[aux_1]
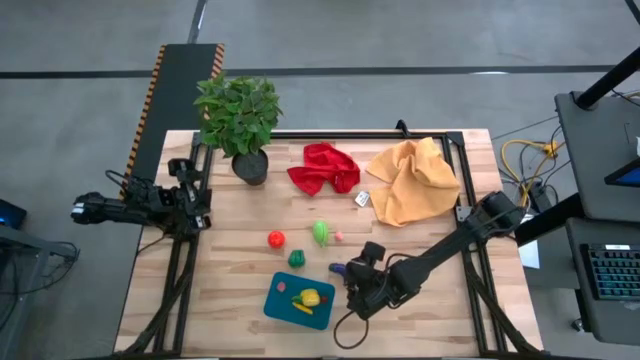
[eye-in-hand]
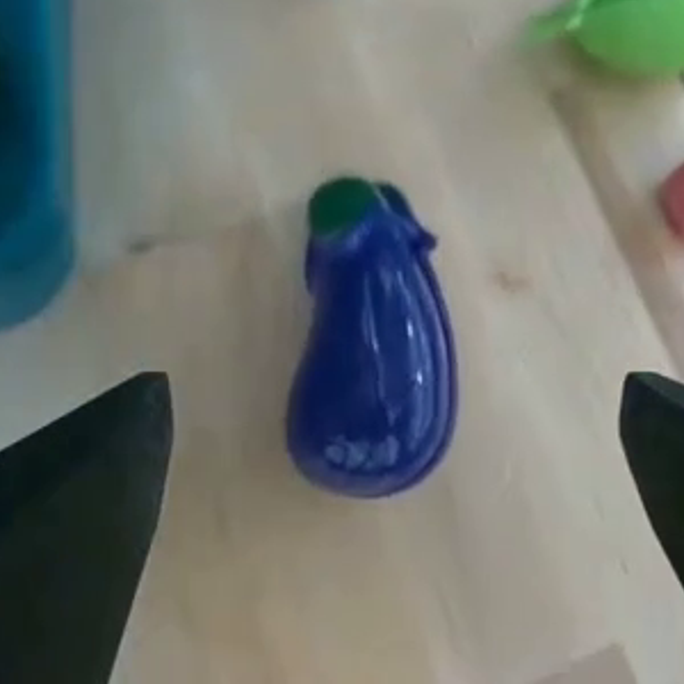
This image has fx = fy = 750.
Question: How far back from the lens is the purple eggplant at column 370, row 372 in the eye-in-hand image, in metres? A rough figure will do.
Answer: 0.15 m

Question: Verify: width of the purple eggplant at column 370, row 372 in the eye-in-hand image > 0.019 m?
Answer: Yep

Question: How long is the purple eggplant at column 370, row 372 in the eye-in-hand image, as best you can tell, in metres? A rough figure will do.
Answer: 0.07 m

